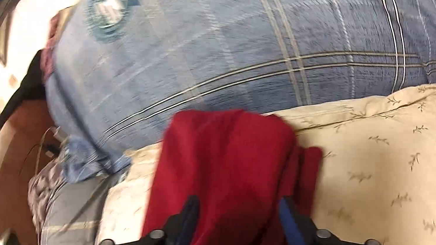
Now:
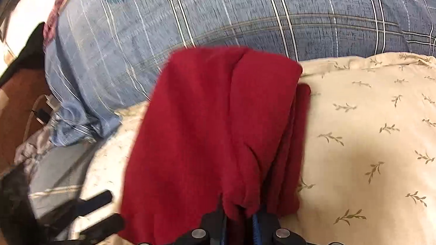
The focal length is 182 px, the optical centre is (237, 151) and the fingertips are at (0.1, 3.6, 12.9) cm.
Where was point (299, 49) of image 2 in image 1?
[312, 93]
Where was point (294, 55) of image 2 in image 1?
[306, 100]
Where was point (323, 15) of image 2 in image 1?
[338, 53]
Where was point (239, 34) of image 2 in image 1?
[245, 80]
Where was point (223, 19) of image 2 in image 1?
[226, 63]
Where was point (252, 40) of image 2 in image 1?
[260, 87]
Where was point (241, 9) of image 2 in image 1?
[244, 50]
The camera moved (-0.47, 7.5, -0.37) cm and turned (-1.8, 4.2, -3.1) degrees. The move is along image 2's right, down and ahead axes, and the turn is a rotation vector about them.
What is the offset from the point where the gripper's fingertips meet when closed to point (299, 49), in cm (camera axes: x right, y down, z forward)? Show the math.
In image 1: (312, 93)
Lens distortion: too large to triangulate
Estimated depth ≈ 23.6 cm
Right of the camera ≈ 9.6 cm
Down from the camera ≈ -15.9 cm
Offset = (right, down, depth) − fingertips = (9.6, -15.9, 23.6) − (0.1, 3.6, 12.9) = (9.5, -19.5, 10.7) cm
Between the fingers? no
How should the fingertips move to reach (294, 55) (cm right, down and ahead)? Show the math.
In image 1: (306, 100)
Lens distortion: too large to triangulate
Estimated depth ≈ 24.7 cm
Right of the camera ≈ 9.0 cm
Down from the camera ≈ -15.1 cm
Offset = (right, down, depth) − fingertips = (9.0, -15.1, 24.7) − (0.1, 3.6, 12.9) = (8.9, -18.7, 11.8) cm
Between the fingers? no
